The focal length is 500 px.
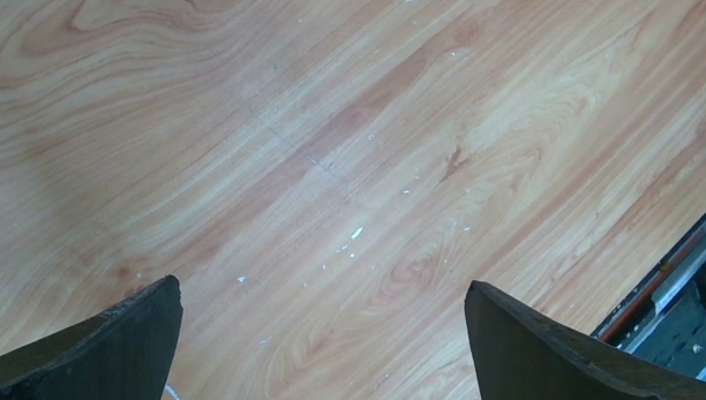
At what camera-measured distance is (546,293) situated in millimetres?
369

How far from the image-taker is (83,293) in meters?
0.224

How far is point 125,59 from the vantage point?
21.6 centimetres

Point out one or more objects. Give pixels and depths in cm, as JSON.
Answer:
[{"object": "wooden tabletop", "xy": [291, 123], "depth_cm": 25.6}, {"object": "table", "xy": [49, 204], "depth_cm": 21.1}]

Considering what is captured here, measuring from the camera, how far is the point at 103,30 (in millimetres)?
210

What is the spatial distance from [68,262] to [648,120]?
396mm

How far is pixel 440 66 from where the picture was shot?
291mm

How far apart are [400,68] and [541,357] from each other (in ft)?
0.683

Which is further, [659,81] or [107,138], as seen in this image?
[659,81]

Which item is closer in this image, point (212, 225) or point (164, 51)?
point (164, 51)

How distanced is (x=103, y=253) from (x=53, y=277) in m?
0.024

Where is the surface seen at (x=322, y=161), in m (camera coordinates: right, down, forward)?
(-0.017, -0.020, 0.268)

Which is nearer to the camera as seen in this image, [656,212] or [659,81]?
[659,81]

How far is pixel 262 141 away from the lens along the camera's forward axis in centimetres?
25.1

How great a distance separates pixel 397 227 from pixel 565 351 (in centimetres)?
20.5

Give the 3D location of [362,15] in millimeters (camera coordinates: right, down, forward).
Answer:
(5, -95, 264)

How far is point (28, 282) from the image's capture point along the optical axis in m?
0.212

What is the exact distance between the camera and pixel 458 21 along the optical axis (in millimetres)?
291
